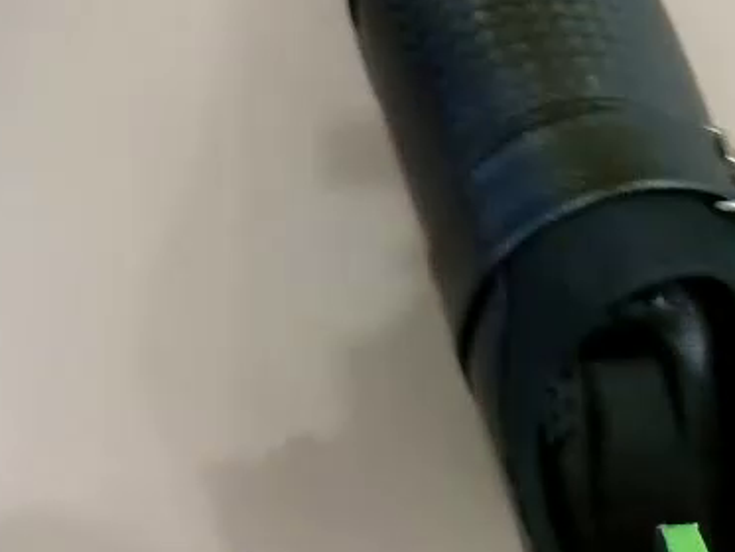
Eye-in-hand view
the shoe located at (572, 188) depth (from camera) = 125 millimetres
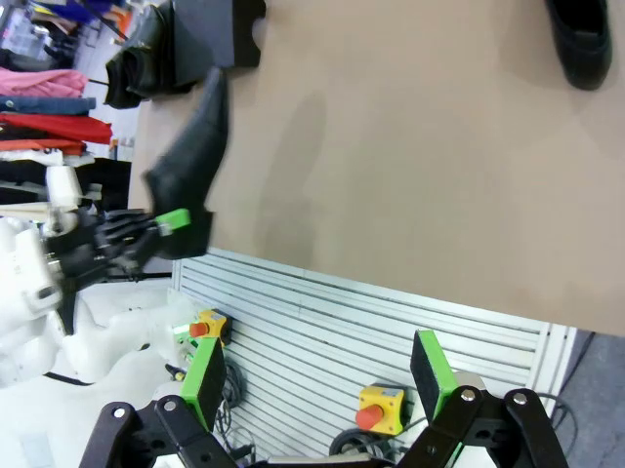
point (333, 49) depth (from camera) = 525 millimetres
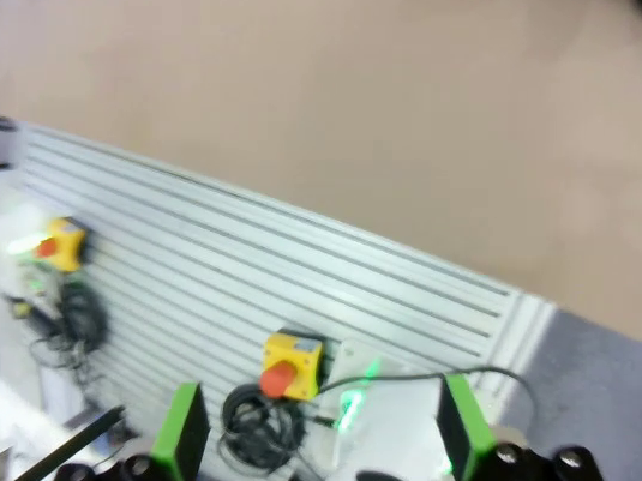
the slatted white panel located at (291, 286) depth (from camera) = 607 millimetres
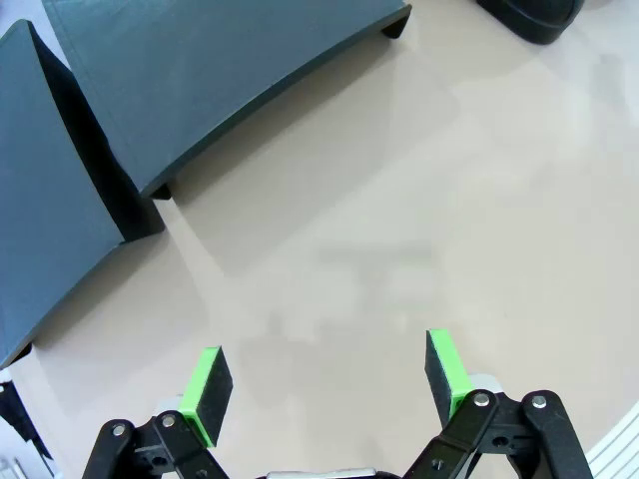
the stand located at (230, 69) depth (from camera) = 197 millimetres
